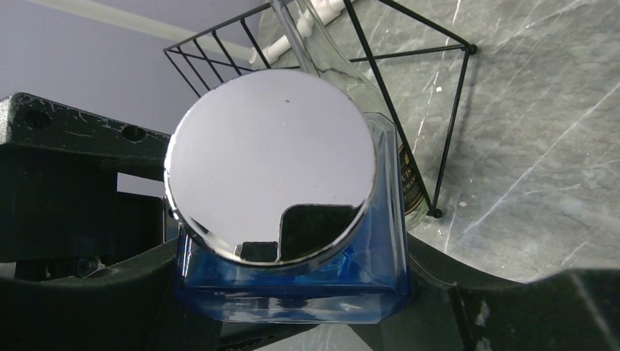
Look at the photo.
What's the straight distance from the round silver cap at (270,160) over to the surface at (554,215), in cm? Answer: ~32.7 cm
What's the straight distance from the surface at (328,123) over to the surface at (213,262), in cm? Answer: ~4.4 cm
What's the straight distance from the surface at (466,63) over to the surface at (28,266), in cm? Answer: ~39.9 cm
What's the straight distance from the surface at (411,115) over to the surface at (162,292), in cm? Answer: ~39.7 cm
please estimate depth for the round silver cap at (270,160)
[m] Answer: The depth is 0.075 m.
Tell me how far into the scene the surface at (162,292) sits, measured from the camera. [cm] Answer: That's 7.3 cm.
